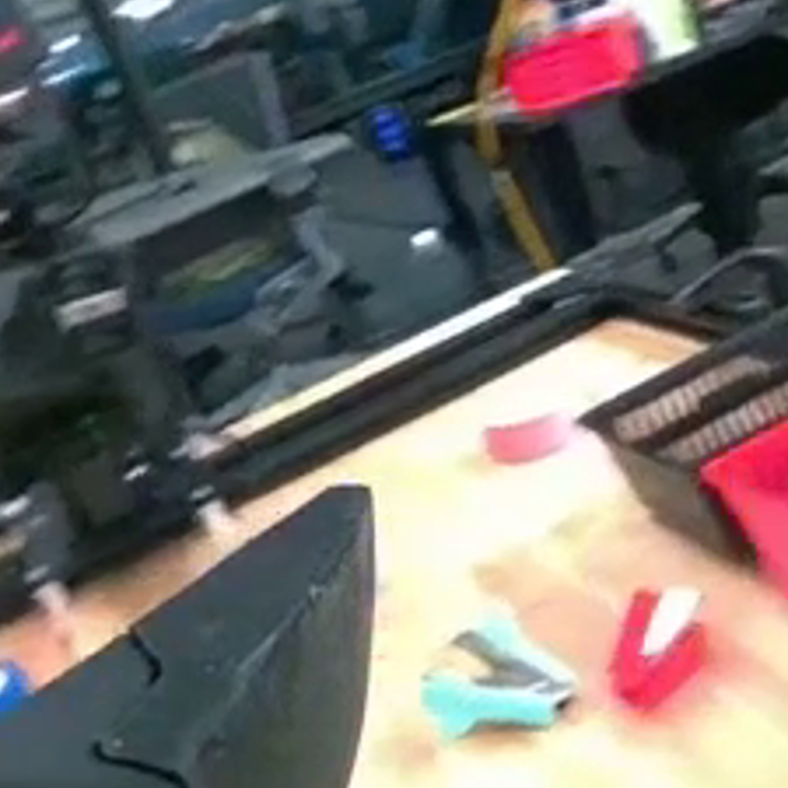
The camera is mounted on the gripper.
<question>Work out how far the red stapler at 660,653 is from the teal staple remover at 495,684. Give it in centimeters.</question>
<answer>~7.1 cm</answer>
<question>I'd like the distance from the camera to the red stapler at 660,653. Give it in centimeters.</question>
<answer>~40.5 cm</answer>
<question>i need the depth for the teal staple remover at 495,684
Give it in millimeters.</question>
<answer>~438 mm</answer>
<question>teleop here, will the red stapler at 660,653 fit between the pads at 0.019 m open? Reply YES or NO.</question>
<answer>NO</answer>
